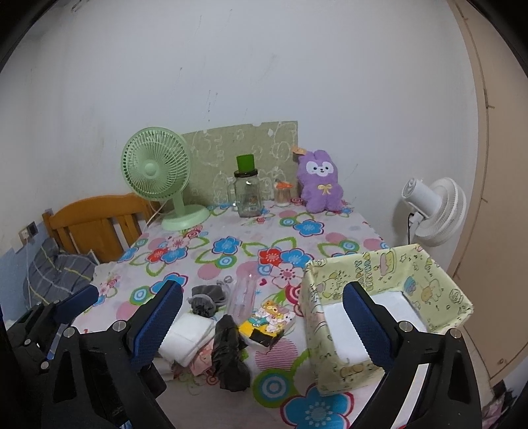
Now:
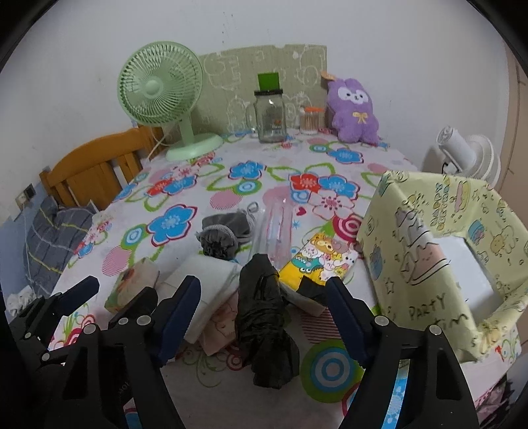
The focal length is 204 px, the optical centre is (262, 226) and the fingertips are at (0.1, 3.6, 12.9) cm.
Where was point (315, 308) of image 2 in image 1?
[262, 348]
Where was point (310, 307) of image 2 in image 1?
[259, 347]
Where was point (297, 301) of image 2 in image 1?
[250, 343]
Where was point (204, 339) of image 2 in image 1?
[192, 365]
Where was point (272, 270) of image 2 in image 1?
[233, 325]
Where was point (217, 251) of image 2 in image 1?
[201, 311]
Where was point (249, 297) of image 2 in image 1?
[219, 340]
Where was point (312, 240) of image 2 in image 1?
[263, 305]
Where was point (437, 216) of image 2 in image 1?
[362, 282]
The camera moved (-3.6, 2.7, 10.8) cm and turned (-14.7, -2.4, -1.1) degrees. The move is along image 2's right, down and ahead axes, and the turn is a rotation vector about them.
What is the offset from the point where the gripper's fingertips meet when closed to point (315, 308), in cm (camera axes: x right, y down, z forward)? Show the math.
In image 1: (262, 348)
Lens distortion: too large to triangulate
Estimated depth ≈ 15.6 cm
Right of the camera ≈ 4.5 cm
Down from the camera ≈ 6.8 cm
Offset = (right, down, depth) - fingertips = (4.5, 6.8, 15.6) - (0.1, 3.6, 12.9) = (4.4, 3.2, 2.7) cm
Would the fingertips close on that exact spot? no
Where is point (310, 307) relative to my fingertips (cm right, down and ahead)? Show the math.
In image 1: (259, 347)
Lens distortion: too large to triangulate
Estimated depth ≈ 15.8 cm
Right of the camera ≈ 4.0 cm
Down from the camera ≈ 6.8 cm
Offset = (right, down, depth) - fingertips = (4.0, 6.8, 15.8) - (0.1, 3.6, 12.9) = (3.9, 3.2, 2.9) cm
Would the fingertips close on that exact spot? no
